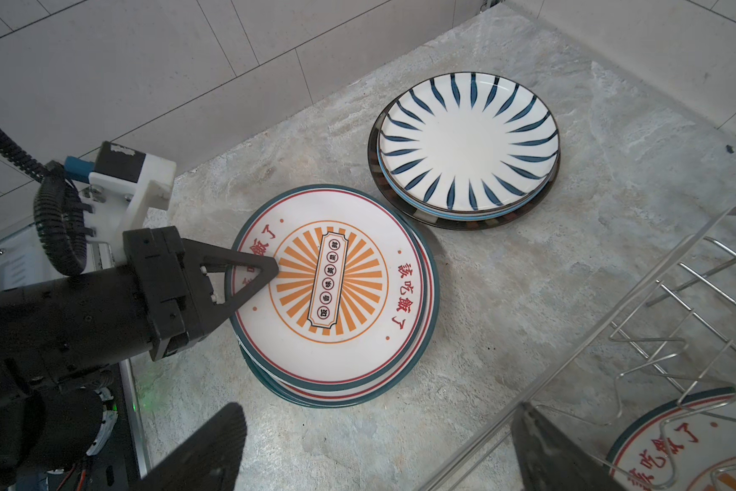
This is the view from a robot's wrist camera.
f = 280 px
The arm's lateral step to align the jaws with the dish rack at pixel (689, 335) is 293 millimetres to the right.
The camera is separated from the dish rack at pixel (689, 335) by 262 millimetres.
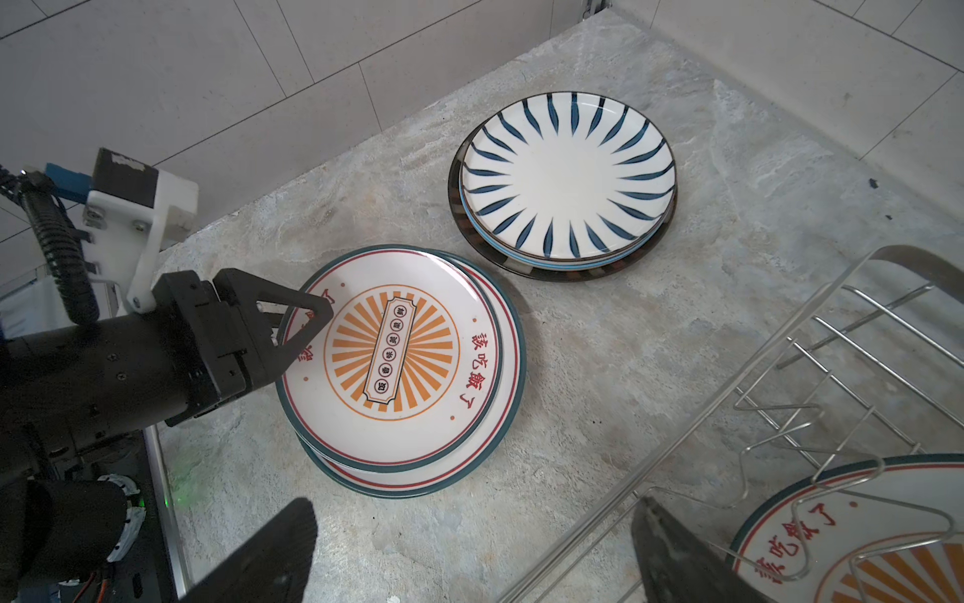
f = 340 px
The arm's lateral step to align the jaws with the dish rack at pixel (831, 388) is 292 millimetres to the right.
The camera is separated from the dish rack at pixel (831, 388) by 271 millimetres.
